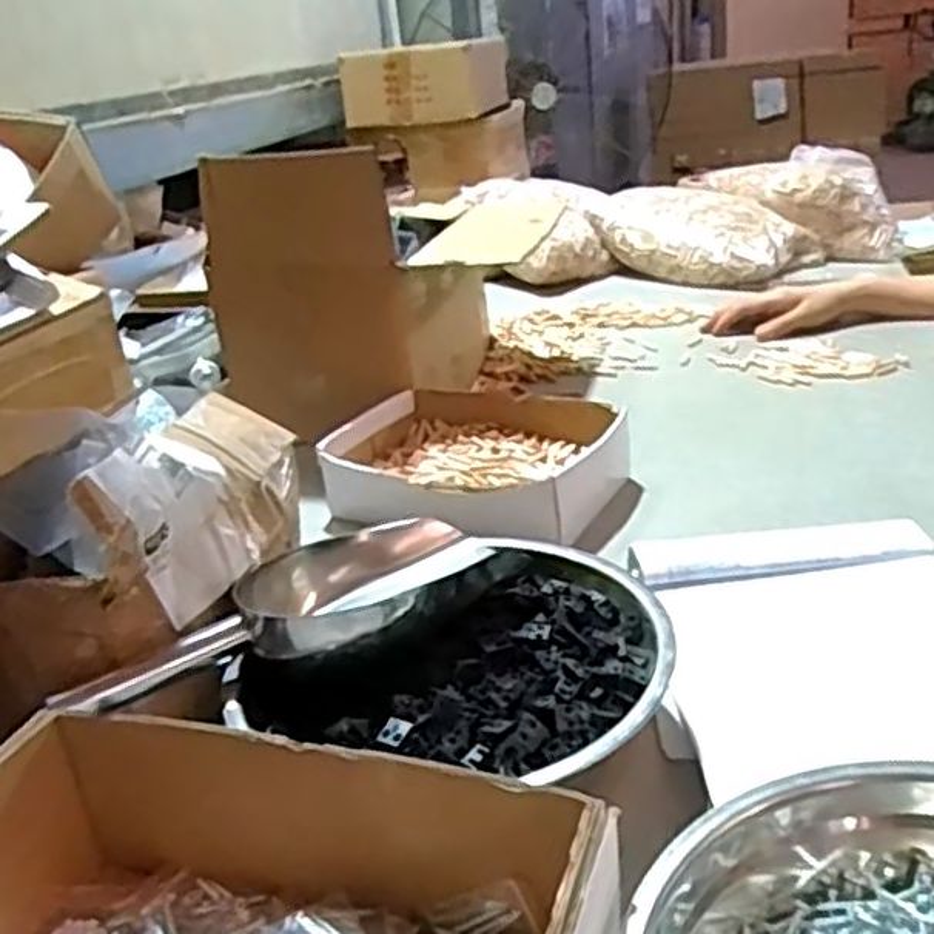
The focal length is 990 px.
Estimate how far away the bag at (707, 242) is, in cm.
151.0
